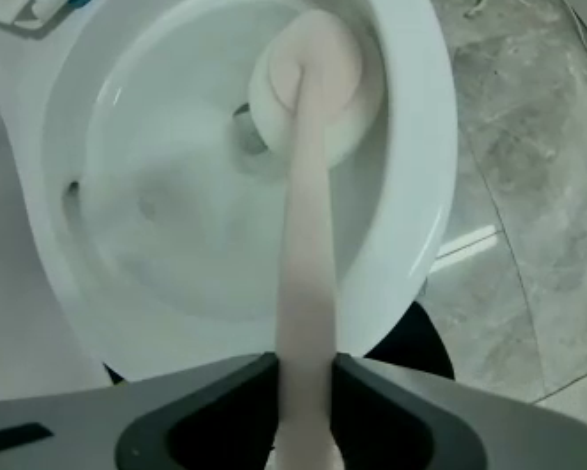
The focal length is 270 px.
Operator: Please estimate how far the brush handle @ 300,391 lies from the pale pink toilet brush @ 307,203.
Robot: 3.3 inches
Operator: Please estimate how far the point at 135,311 lies from the point at 490,165.
Robot: 24.1 inches
Operator: Please estimate how far the point at 229,54 lies from the point at 343,89.
Robot: 8.2 inches
Operator: Please estimate how far the point at 492,162 lies from the point at 323,178.
Robot: 20.0 inches
Operator: Which is at a greater distance from the camera, the brush handle @ 300,391 or the pale pink toilet brush @ 307,203?
Robot: the pale pink toilet brush
Operator: Depth to the point at 229,54, please.
Robot: 11.2 inches
Operator: I'd like the distance from the camera to the point at 492,162.
Robot: 17.5 inches
Operator: What depth would a depth sensor at the camera report for the point at 100,304?
Robot: 7.6 inches
